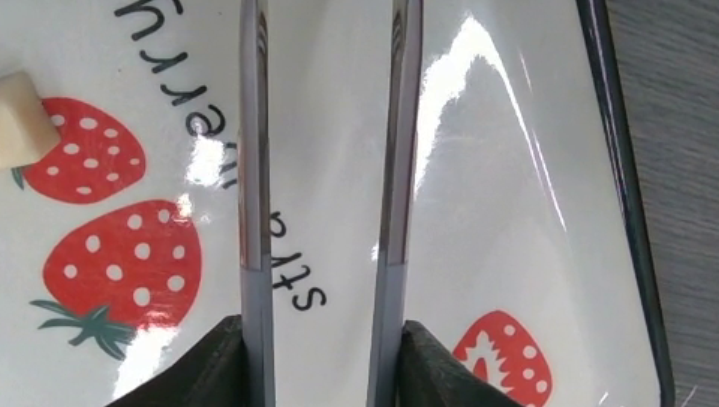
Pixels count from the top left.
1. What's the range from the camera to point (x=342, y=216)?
Roughly 197mm.
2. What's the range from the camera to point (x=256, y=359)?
Roughly 125mm.
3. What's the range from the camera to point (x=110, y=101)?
Roughly 172mm.
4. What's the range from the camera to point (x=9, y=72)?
Roughly 165mm.
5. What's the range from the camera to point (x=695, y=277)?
Roughly 228mm.
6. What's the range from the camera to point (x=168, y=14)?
Roughly 163mm.
